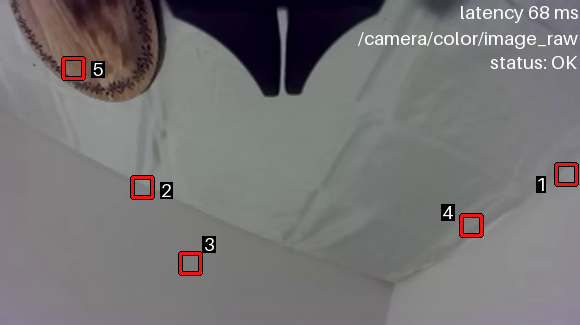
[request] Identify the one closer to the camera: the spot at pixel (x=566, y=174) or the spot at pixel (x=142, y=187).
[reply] the spot at pixel (x=566, y=174)
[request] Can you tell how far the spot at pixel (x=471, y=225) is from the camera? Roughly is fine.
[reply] about 445 mm
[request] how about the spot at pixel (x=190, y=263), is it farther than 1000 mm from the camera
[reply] no
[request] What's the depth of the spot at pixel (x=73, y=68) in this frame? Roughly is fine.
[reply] about 388 mm
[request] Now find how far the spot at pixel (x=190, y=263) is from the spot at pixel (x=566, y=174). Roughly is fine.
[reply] about 613 mm
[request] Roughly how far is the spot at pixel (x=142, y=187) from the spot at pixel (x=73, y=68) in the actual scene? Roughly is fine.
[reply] about 284 mm
